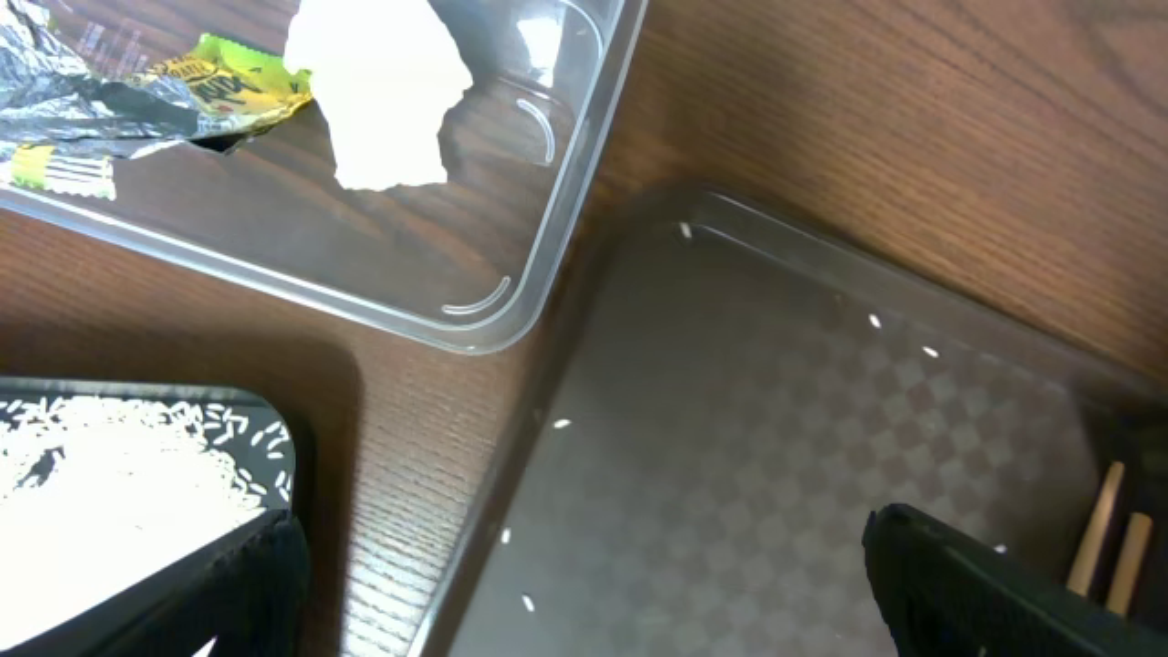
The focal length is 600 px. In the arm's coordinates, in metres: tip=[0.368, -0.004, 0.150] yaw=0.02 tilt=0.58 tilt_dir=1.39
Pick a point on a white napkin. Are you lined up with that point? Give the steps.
White napkin: pixel (375, 48)
Going straight down, the gripper lands at: (538, 450)
Error right in the picture ≈ -0.065 m
Error up in the picture ≈ 0.151 m
Picture right, in the arm's axes = (cos(yaw), sin(yaw)) = (cos(0.02), sin(0.02)) = (1.000, 0.020)
Picture up, in the arm's axes = (-sin(yaw), cos(yaw)) = (-0.020, 1.000)
Move = error right · picture right + error up · picture up = -0.065 · (1.000, 0.020) + 0.151 · (-0.020, 1.000) = (-0.068, 0.150) m
Goal = tip + move = (0.368, -0.004) + (-0.068, 0.150) = (0.300, 0.146) m
Length of the move = √((-0.068)² + 0.150²) = 0.165 m
Lined up (within 0.02 m)? 0.165 ≥ 0.02, so no
